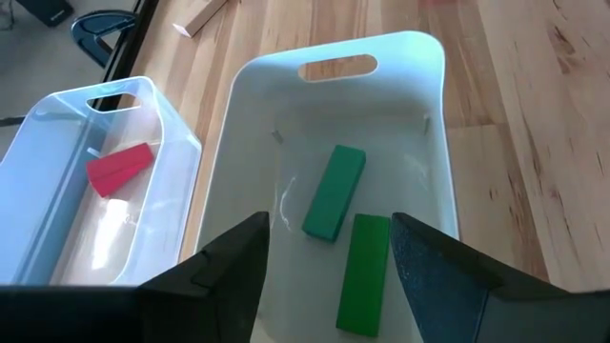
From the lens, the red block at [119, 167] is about 12.2 in away.
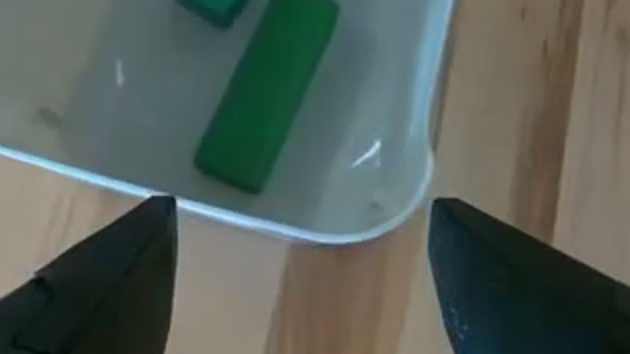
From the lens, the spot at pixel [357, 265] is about 9.2 in away.
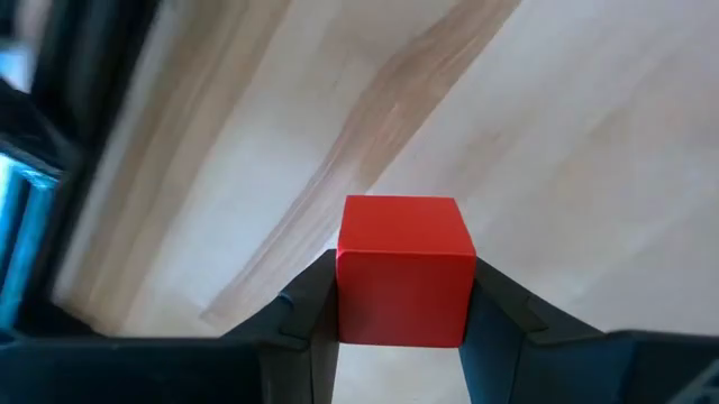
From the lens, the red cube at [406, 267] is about 3.2 in away.
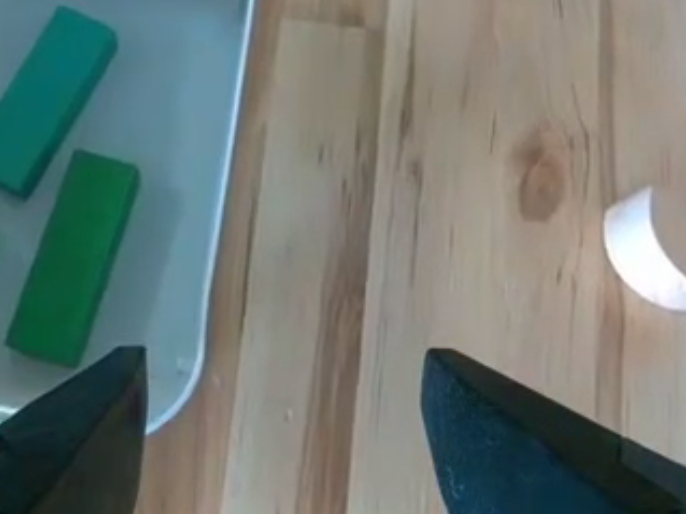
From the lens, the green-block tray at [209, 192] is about 10.4 in away.
